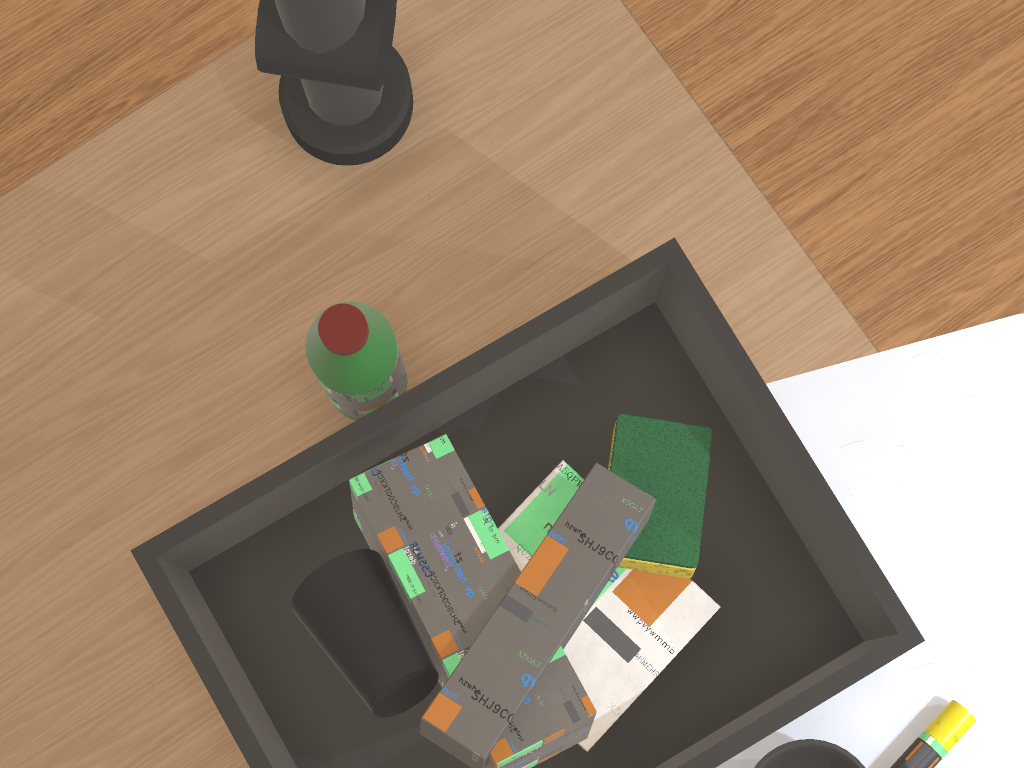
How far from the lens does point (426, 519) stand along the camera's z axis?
116.4cm

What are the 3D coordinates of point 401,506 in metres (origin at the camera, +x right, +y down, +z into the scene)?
(-0.069, 0.077, 1.166)

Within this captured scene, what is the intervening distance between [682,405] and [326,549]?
0.267 meters

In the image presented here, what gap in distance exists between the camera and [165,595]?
45.72 inches

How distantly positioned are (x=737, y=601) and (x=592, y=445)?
147 millimetres

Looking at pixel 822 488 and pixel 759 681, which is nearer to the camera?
pixel 822 488

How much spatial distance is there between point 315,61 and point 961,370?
1.642 feet

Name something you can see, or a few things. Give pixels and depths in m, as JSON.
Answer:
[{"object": "box", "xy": [461, 586], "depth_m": 1.148}]

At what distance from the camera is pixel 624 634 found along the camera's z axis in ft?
3.989

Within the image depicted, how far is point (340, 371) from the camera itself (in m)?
1.160

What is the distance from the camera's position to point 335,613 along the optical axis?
1140 millimetres

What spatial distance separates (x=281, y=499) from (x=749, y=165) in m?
1.023

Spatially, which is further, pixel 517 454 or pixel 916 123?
pixel 916 123

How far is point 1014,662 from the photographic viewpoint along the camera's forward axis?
4.171ft

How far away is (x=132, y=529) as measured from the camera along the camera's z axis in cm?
128.9

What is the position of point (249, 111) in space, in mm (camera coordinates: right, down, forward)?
(-190, -197, 1343)

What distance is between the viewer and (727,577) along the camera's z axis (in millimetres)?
1279

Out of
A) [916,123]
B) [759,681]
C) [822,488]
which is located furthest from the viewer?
[916,123]
